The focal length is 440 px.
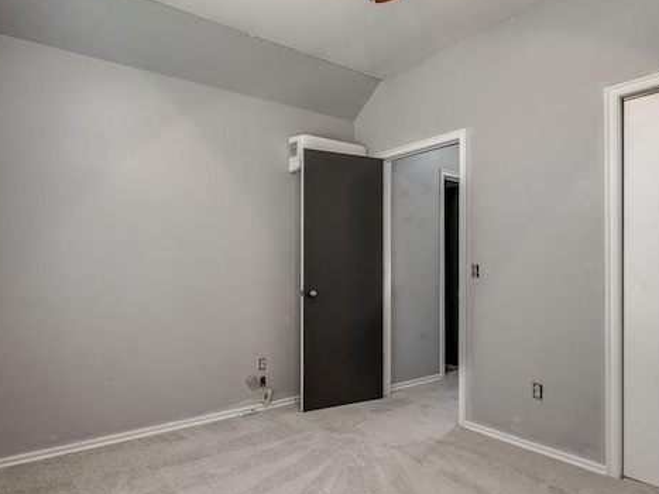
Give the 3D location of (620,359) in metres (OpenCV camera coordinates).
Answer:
(1.55, 0.61, 2.43)

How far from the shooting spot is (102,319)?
104 inches

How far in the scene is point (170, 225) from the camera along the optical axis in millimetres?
2958

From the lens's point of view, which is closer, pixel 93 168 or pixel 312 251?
pixel 93 168

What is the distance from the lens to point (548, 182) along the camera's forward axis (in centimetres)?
275

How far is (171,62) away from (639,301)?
313 centimetres

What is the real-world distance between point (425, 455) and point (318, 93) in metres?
2.79

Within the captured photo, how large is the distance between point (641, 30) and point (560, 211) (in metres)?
0.96

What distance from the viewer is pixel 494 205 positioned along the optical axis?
299cm

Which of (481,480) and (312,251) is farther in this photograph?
(312,251)

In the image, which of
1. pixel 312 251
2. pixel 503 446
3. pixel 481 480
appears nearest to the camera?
pixel 481 480

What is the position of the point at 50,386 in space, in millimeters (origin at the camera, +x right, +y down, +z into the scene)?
(-1673, 832, 2432)

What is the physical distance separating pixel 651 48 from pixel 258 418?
319cm

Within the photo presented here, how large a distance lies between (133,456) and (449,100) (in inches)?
125

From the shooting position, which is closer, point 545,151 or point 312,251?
point 545,151

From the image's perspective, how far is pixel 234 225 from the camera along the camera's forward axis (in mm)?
3274

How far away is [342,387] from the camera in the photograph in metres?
3.47

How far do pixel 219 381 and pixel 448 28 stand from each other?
2.91 m

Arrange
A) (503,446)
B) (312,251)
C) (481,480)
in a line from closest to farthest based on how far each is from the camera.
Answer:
(481,480)
(503,446)
(312,251)

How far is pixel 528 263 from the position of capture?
9.22 feet

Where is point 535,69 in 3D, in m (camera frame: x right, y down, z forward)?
(1.24, -1.06, 2.83)

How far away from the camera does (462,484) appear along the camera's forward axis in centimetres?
223

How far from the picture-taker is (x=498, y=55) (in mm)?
3004
